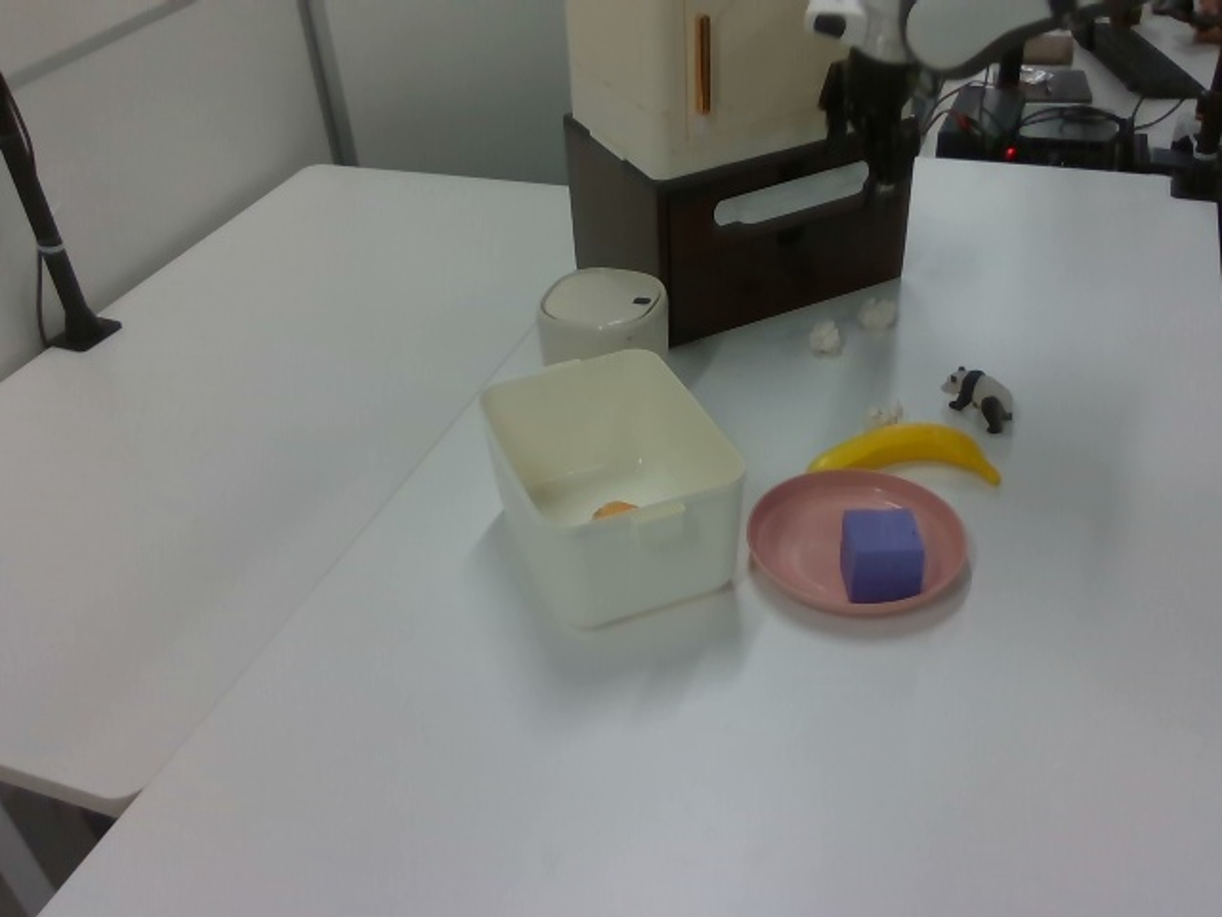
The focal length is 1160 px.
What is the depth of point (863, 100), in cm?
118.3
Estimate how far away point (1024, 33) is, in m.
0.959
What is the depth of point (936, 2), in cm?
97.5
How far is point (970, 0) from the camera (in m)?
0.961
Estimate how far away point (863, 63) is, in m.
1.157
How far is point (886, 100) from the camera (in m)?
1.176
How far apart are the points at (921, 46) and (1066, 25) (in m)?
0.119
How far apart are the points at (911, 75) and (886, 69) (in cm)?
3.0
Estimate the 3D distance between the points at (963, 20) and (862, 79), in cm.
20.5
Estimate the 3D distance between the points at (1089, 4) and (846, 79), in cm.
30.4
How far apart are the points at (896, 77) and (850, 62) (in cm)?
5.2
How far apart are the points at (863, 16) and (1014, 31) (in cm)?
19.4
